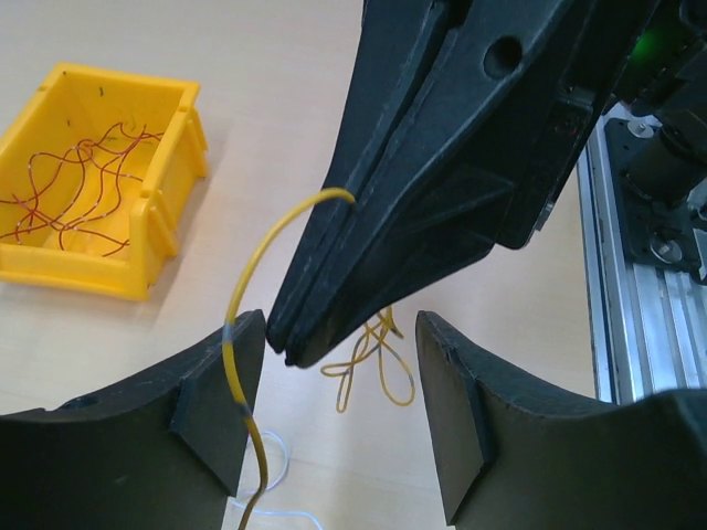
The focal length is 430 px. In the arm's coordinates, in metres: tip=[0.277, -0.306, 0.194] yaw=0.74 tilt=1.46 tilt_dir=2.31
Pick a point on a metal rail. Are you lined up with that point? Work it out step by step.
Metal rail: at (646, 331)
Spot straight below the gripper: (339, 318)
Gap right in the image ≈ 0.269 m
Gap up in the image ≈ 0.088 m (measured in the arm's xy plane; from this camera angle, the point appears below the landing spot)
Image right, in the arm's axes = (cos(yaw), sin(yaw)) = (cos(0.74), sin(0.74)) = (0.738, 0.674)
Image up, in the arm's axes = (-sin(yaw), cos(yaw)) = (-0.674, 0.738)
Move = gap right × image right + gap up × image up = 0.269 × (0.738, 0.674) + 0.088 × (-0.674, 0.738) = (0.139, 0.246) m
New position = tip + move = (0.277, -0.306) + (0.139, 0.246) = (0.416, -0.060) m
Distance to move = √(0.139² + 0.246²) = 0.283 m
Lined up (within 0.02 m)? 0.283 ≥ 0.02, so no
